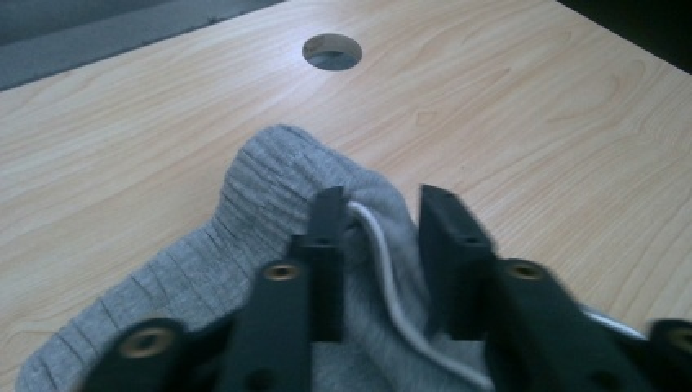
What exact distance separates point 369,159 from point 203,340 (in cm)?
18.2

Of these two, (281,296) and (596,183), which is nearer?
(281,296)

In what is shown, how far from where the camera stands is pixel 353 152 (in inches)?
9.27

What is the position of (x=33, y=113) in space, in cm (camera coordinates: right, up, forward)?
(-20.8, 5.5, 23.4)

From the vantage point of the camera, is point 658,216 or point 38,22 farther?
point 38,22

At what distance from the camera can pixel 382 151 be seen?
23.8cm

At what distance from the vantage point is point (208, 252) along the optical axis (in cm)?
18.0

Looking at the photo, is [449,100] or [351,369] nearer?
[351,369]

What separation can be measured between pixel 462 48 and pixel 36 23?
1.52 m

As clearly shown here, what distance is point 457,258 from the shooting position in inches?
3.04

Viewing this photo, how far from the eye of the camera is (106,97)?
0.809ft

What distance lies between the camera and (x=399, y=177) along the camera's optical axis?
228 millimetres

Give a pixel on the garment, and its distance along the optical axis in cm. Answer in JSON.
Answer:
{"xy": [270, 182], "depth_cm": 16.3}

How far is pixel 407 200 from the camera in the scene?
219 millimetres

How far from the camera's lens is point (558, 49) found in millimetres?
317

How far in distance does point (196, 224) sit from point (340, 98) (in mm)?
135

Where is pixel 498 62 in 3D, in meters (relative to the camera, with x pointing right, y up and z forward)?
(0.129, 0.113, 0.300)

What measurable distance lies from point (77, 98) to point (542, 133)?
33.1cm
